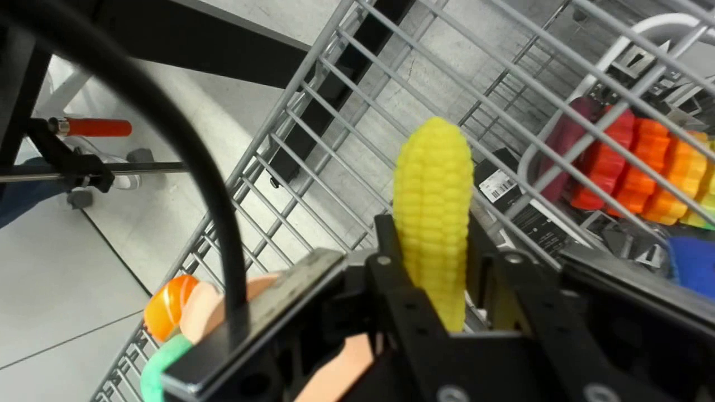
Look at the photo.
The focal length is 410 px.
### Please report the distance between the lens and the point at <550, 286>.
4.2 inches

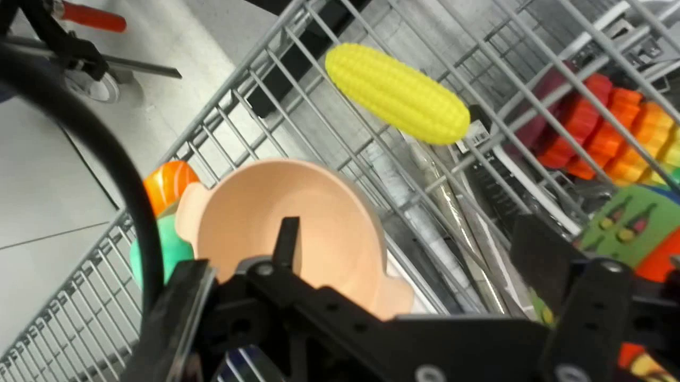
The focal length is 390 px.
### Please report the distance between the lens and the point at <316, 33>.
36.7 inches

